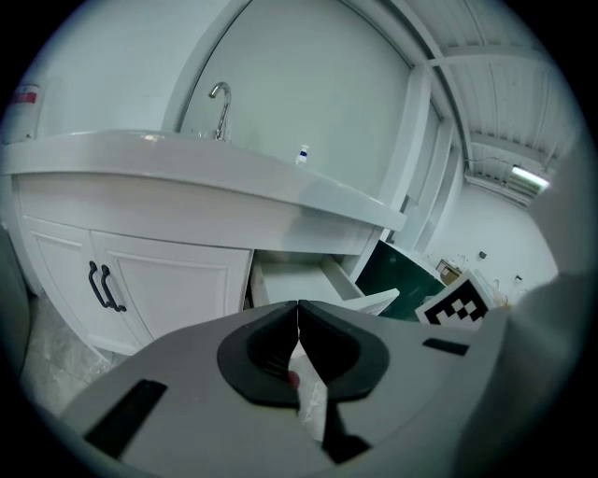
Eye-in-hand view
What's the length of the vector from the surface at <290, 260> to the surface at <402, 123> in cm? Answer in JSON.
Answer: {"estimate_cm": 155.1}
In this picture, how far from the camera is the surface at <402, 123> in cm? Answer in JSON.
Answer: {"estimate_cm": 88.8}
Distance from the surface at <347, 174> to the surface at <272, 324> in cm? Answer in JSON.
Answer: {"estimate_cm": 105.7}
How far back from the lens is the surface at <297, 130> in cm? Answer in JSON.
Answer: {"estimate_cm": 66.7}
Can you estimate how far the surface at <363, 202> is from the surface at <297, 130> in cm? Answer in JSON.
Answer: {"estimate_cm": 70.1}
